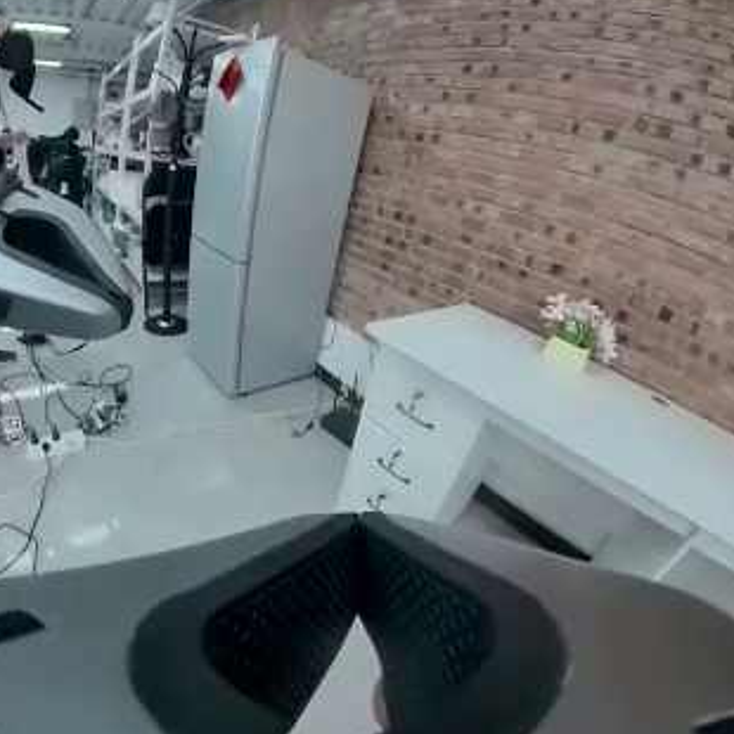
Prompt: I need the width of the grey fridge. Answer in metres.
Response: 0.71 m

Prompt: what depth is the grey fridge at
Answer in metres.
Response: 1.44 m

